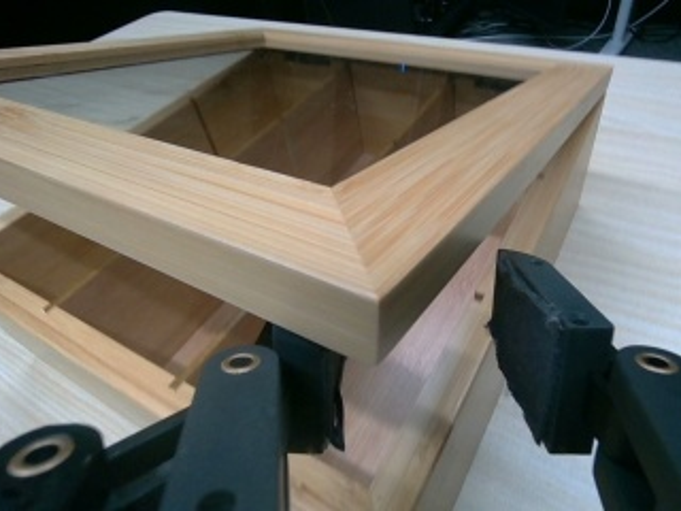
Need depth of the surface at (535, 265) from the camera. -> Depth: 8.8 cm.
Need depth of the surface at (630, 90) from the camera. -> Depth: 35.0 cm.
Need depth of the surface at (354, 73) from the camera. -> Depth: 29.3 cm.
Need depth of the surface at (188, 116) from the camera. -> Depth: 28.2 cm.
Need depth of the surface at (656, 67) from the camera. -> Depth: 36.7 cm.
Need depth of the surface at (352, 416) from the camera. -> Depth: 20.4 cm.
